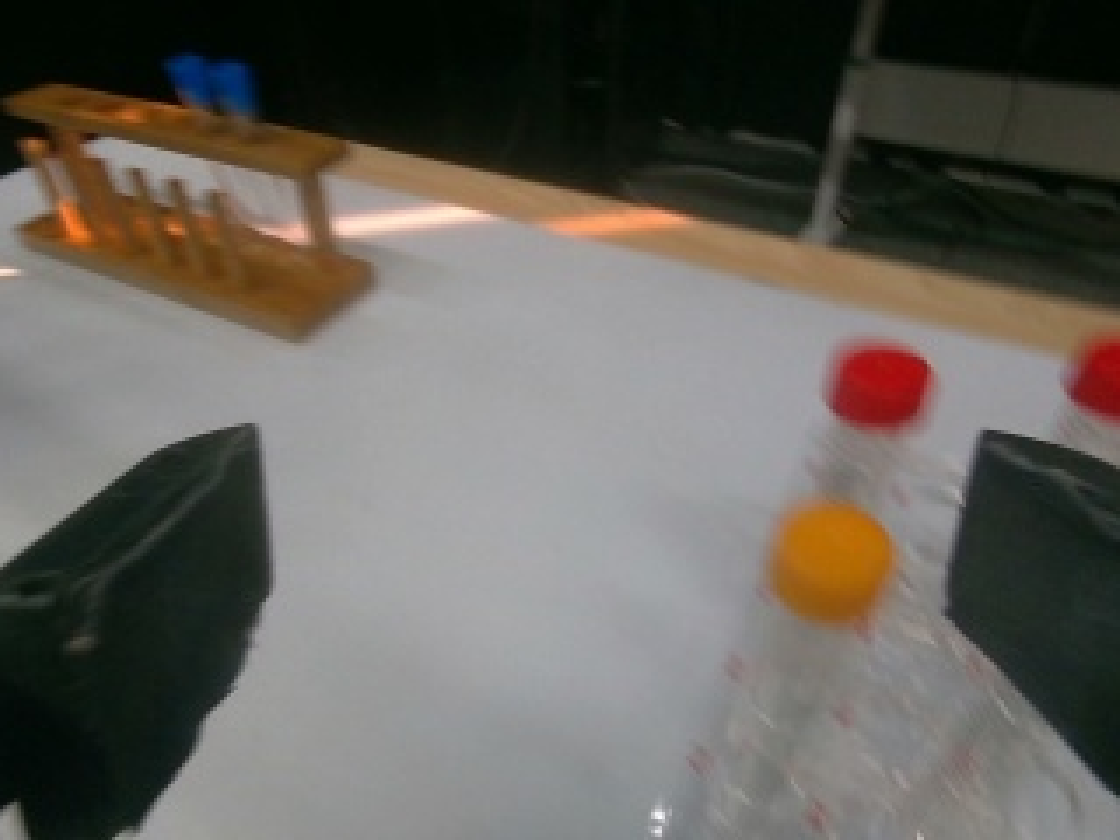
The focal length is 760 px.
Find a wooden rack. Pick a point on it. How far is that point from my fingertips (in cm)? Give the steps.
Where the fingertips would meet: at (590, 463), depth: about 11.2 cm
Wooden rack: at (169, 243), depth: about 43.0 cm
Ahead = object depth - fingertip depth = 43.0 - 11.2 = 31.8 cm
Right of the fingertips: about -21.3 cm
Down from the fingertips: about -10.6 cm
Distance = sqrt(ahead^2 + right^2 + down^2) = sqrt(31.8^2 + (-21.3)^2 + (-10.6)^2) = 39.7 cm
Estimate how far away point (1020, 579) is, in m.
0.08
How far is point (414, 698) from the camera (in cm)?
24.4
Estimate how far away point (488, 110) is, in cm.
160.0
